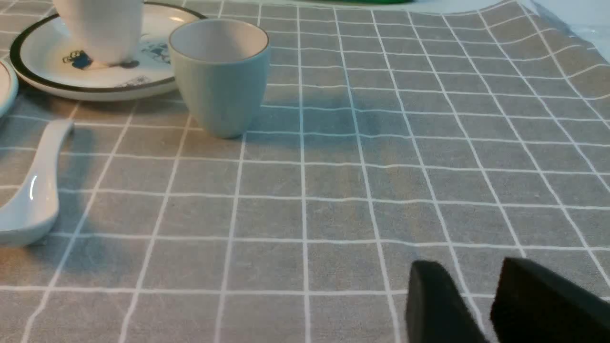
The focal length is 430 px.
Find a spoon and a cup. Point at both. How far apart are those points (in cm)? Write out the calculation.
Spoon: at (33, 190), depth ≈ 29.4 cm
Cup: at (218, 75), depth ≈ 30.3 cm
Offset across the image ≈ 14.7 cm
Depth offset = 30.3 − 29.4 = 0.9 cm
Distance = √(offset across the image² + depth offset²) = √(14.7² + 0.9²) = 14.7 cm
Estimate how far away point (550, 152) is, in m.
0.375
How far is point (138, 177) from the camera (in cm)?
31.7
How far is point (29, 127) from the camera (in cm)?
34.6
